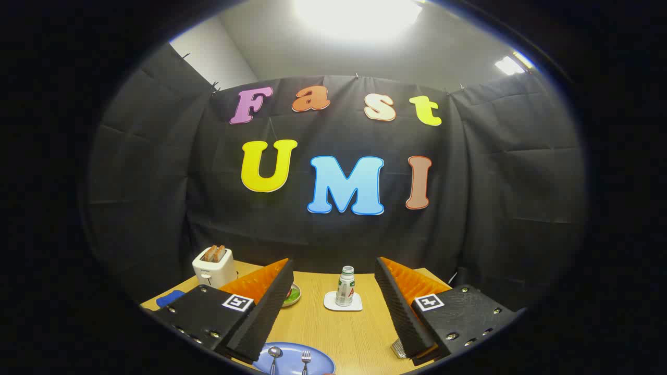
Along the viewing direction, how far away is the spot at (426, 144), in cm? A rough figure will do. The camera is 74 cm from the spot at (426, 144).
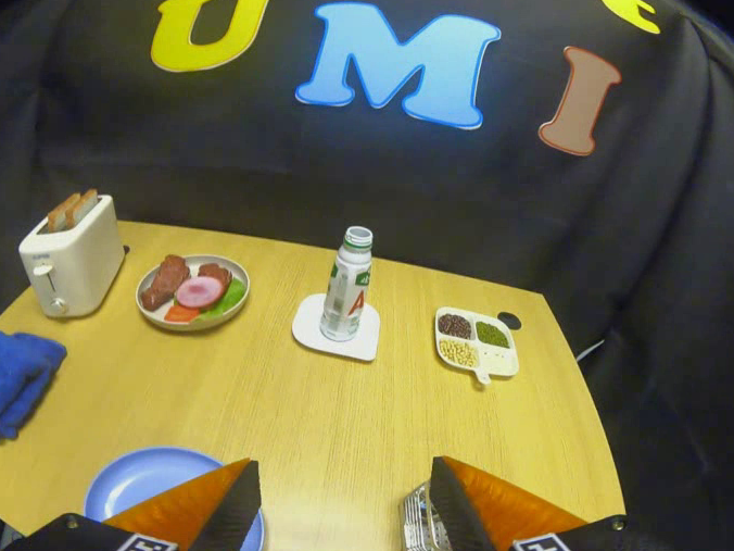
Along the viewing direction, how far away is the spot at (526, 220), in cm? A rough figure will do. The camera is 68 cm from the spot at (526, 220).
